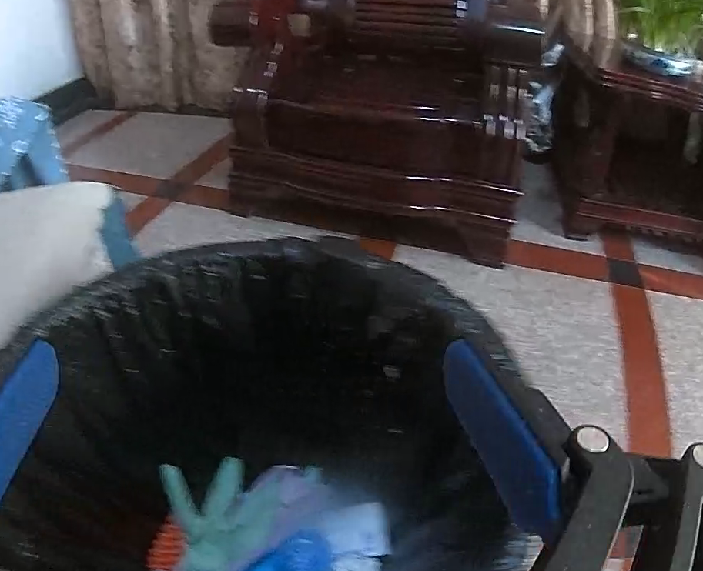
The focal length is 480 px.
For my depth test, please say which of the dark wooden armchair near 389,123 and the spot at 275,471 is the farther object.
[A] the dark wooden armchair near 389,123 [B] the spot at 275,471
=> [A]
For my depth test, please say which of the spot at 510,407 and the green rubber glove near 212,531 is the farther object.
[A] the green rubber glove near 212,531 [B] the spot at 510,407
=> [A]
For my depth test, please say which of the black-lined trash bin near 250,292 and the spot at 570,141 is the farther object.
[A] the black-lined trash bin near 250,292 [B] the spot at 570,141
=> [B]
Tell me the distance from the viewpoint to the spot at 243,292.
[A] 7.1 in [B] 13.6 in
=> [B]
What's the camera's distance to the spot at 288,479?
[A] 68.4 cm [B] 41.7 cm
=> [B]
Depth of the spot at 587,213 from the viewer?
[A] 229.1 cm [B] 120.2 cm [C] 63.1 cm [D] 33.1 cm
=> [B]
